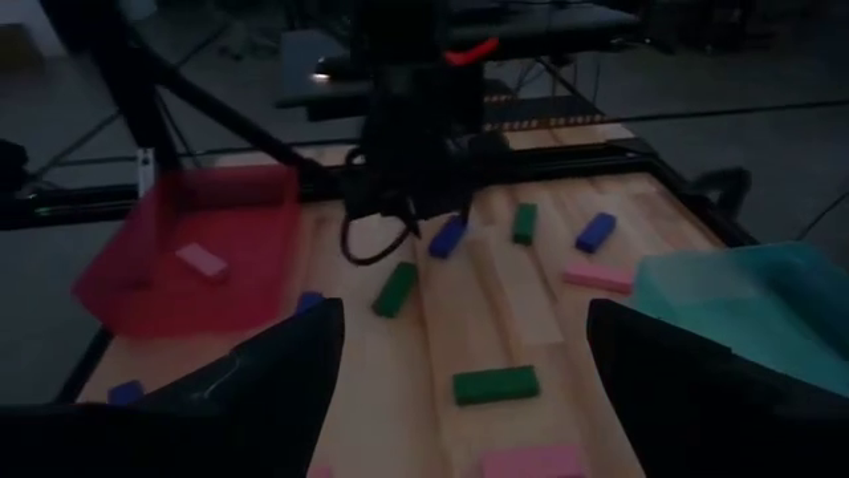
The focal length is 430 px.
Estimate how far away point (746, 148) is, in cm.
246.6
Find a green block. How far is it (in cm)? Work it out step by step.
Position in the image: (502, 384)
Edge pixels: (453, 390), (536, 380)
Size in the image = sqrt((536 - 453)^2 + (390 - 380)^2) = 84 px
Physical size: about 7.5 cm
Distance = focal length * physical size / size in the image = 430 * 7.5 / 84 = 38.4 cm
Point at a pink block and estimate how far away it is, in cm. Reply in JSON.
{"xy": [555, 457], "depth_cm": 34.0}
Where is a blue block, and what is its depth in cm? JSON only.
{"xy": [600, 227], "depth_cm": 55.3}
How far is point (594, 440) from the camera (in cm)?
35.2
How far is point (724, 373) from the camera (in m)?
0.068
